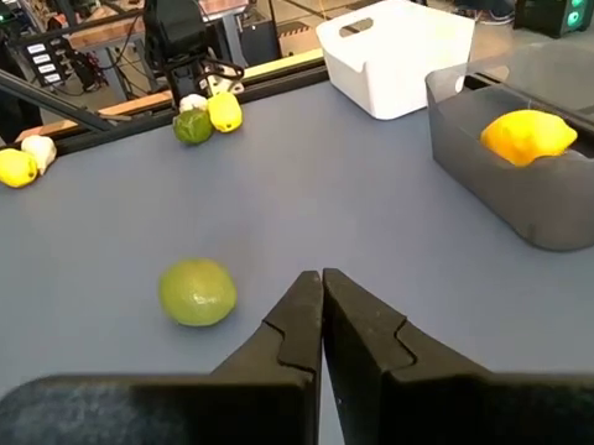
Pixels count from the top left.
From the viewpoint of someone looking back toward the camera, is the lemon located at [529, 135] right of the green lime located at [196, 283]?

no

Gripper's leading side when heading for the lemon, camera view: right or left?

right

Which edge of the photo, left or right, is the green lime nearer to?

left

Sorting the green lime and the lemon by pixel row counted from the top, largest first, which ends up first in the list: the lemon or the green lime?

the green lime

